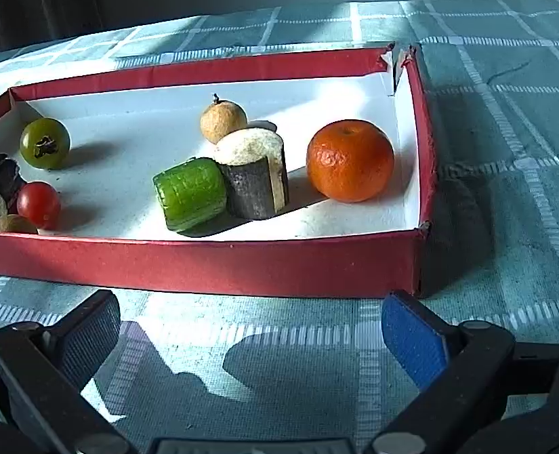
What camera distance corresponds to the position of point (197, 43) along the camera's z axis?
500 millimetres

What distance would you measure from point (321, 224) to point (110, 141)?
0.572 feet

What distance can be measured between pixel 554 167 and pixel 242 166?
0.556 ft

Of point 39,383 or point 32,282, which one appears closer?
point 39,383

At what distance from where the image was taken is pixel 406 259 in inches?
6.99

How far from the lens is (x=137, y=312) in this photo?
0.687 feet

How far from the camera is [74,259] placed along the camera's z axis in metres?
0.21

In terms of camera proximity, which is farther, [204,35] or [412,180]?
[204,35]

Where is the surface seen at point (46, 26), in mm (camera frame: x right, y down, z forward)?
(-594, -502, 1125)

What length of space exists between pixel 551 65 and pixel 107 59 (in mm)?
415

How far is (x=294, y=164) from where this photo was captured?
0.28 metres

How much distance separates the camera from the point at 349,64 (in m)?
0.33

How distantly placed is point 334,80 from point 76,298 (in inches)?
8.57

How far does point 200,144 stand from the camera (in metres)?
0.31

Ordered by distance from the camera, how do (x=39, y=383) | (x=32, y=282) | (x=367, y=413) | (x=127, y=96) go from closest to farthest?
(x=39, y=383), (x=367, y=413), (x=32, y=282), (x=127, y=96)

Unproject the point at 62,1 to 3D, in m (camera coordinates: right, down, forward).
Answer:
(-0.572, -0.590, 1.159)

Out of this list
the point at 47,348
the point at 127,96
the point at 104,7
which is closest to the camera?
the point at 47,348

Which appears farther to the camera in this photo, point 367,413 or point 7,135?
point 7,135

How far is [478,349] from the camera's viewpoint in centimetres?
8.6

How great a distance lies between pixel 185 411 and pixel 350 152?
134mm

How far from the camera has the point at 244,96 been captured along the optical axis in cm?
34.6

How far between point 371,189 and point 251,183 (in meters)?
0.06

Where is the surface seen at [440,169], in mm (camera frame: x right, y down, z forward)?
(87, -30, 264)
